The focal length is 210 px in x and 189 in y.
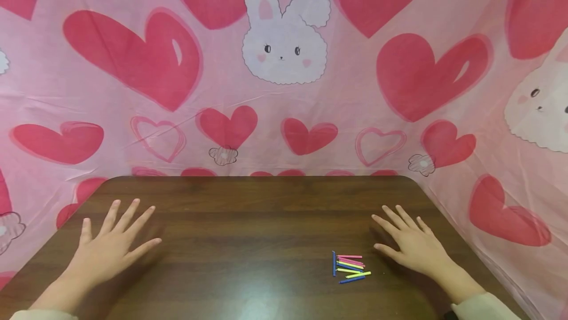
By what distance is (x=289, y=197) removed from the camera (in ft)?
2.02

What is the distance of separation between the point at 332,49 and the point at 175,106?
0.38 m

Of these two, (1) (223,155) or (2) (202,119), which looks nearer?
(2) (202,119)

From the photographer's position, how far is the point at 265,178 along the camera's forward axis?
26.64 inches

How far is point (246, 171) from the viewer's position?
672mm

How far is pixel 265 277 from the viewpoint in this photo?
425 mm

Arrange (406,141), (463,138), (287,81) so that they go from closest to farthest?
1. (287,81)
2. (463,138)
3. (406,141)

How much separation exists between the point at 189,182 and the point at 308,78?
486 mm

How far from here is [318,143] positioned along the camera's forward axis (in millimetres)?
593

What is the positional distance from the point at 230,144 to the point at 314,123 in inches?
9.61

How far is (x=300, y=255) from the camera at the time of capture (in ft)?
1.54

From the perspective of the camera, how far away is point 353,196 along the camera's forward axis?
0.64 m

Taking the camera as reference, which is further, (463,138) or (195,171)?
(195,171)

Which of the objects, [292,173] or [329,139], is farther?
[292,173]

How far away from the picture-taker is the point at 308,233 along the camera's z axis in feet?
1.70

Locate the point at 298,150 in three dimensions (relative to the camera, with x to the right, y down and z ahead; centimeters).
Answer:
(4.0, -2.7, 61.6)

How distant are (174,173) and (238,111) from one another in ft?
1.07

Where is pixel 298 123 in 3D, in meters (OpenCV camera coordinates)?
(0.036, -0.103, 0.543)

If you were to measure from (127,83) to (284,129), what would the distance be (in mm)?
386

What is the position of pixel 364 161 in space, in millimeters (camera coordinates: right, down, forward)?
(258, 7, 664)

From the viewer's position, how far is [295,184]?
0.66 metres

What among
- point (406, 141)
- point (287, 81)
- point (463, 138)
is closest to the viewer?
point (287, 81)

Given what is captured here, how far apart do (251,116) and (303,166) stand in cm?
24.9
